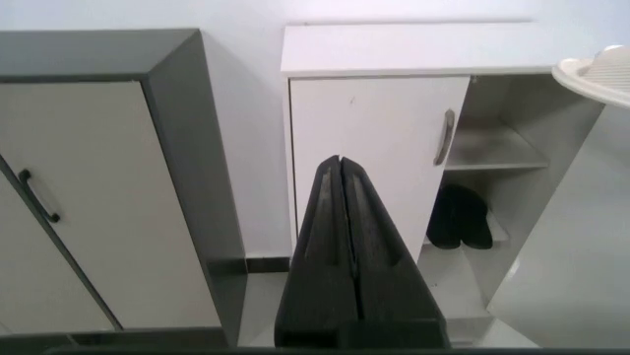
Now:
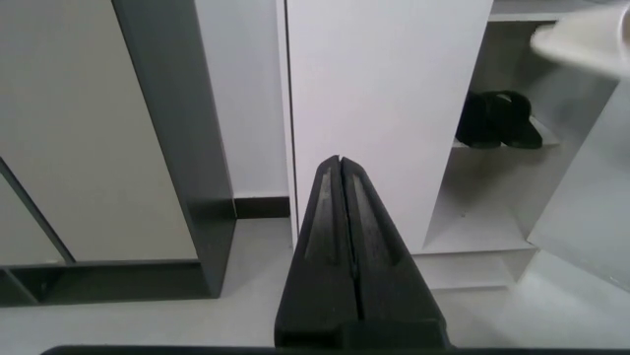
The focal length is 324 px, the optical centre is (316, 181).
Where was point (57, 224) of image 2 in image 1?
[113, 303]
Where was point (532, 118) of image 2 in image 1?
[489, 215]
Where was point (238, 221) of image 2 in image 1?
[249, 275]
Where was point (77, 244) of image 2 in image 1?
[126, 315]
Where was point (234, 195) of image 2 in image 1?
[246, 255]
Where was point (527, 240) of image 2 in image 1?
[486, 309]
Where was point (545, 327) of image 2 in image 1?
out of view
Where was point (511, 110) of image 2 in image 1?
[472, 210]
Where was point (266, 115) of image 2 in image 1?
[274, 198]
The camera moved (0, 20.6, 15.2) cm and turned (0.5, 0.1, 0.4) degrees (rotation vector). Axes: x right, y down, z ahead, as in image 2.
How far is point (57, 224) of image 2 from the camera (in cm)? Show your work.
In image 1: (113, 303)
Lens distortion: small
Without the rotation = (113, 303) rotated by (-0.5, -0.1, -0.4) degrees = (112, 308)
Parallax in y = 308 - 224 = 84 px
Pixels from centre = 308 - 181 = 127 px
Depth = (focal length * move down - pixels from centre * move ahead) / parallax = (324 * 20.6 - 127 * 15.2) / 84 = (6674.4 - 1930.4) / 84 = 4744 / 84 = 56.5 cm
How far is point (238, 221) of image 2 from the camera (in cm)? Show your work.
In image 1: (249, 275)
Lens distortion: small
Without the rotation = (249, 275) rotated by (-0.5, -0.1, -0.4) degrees = (249, 279)
Parallax in y = 279 - 221 = 58 px
Pixels from centre = 279 - 181 = 98 px
Depth = (focal length * move down - pixels from centre * move ahead) / parallax = (324 * 20.6 - 98 * 15.2) / 58 = (6674.4 - 1489.6) / 58 = 5184.8 / 58 = 89.4 cm
